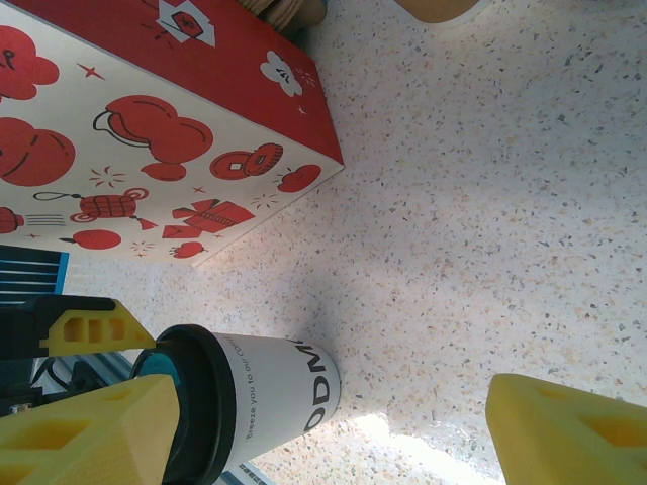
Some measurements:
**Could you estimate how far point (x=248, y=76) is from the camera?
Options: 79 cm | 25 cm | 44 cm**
25 cm

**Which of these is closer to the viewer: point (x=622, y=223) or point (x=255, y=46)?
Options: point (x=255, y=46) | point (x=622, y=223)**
point (x=622, y=223)

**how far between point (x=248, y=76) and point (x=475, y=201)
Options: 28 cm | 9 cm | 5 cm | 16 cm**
16 cm

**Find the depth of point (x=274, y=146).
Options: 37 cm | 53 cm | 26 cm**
26 cm

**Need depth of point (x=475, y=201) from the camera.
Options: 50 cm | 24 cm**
24 cm

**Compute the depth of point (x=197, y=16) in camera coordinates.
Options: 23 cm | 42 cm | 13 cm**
23 cm

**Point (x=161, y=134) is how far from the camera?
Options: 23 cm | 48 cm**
23 cm

